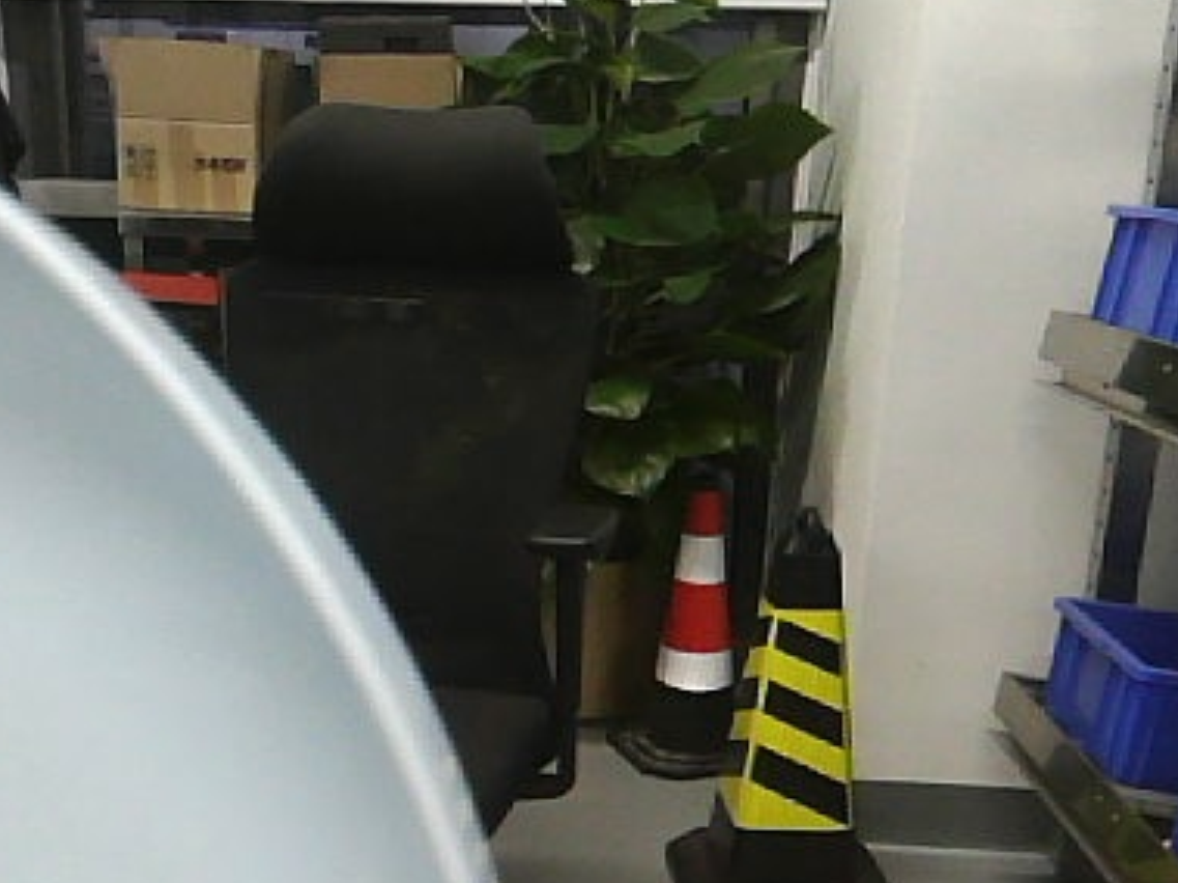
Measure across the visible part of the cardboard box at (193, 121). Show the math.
True size ≈ 30.0 cm
Edges: (189, 209), (198, 41)
Size in the image = √((198 − 189)² + (209 − 41)²) = 168 px
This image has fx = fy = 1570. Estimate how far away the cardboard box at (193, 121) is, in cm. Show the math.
Distance = focal length × true size ÷ size in the image = 1570 × 30.0 ÷ 168 = 280.4 cm
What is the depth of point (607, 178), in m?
2.805
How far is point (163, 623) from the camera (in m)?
0.140
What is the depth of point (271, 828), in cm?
14.0
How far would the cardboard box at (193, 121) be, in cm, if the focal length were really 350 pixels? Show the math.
Distance = focal length × true size ÷ size in the image = 350 × 30.0 ÷ 168 = 62.5 cm
